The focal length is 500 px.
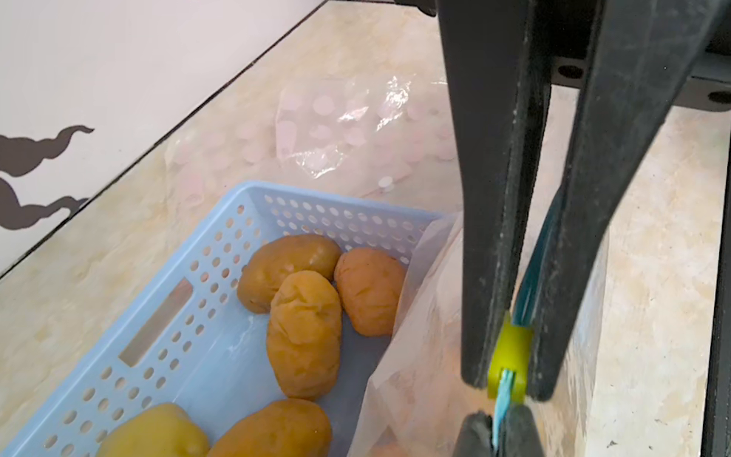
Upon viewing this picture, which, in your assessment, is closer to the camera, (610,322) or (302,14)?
(610,322)

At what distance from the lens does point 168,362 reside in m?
0.465

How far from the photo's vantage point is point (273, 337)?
0.414 m

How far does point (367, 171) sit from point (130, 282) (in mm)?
257

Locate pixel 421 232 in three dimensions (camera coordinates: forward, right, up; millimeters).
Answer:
(415, 49, -2)

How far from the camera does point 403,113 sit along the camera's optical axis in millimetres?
632

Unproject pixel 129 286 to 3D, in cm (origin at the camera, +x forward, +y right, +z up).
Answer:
(58.6, -22.5, -4.9)

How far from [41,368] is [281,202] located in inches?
10.00

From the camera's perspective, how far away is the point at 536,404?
165mm

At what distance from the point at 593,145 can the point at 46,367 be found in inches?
22.81

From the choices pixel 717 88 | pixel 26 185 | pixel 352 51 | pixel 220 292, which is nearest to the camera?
pixel 717 88

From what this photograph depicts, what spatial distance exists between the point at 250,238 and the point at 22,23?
15.53 inches

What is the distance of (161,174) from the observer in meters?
0.699

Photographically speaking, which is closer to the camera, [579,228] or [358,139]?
[579,228]

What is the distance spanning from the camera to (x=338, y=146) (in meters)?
0.616

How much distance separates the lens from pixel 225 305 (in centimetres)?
50.0

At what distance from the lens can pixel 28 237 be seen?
0.711 m

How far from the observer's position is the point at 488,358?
0.096 m

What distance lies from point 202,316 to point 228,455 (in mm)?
143

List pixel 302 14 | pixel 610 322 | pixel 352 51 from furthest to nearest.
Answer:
pixel 302 14 → pixel 352 51 → pixel 610 322

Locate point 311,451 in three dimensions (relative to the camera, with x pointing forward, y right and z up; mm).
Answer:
(363, -29, -134)

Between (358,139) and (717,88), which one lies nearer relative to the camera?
(717,88)

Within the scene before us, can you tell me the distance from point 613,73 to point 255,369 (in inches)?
16.97
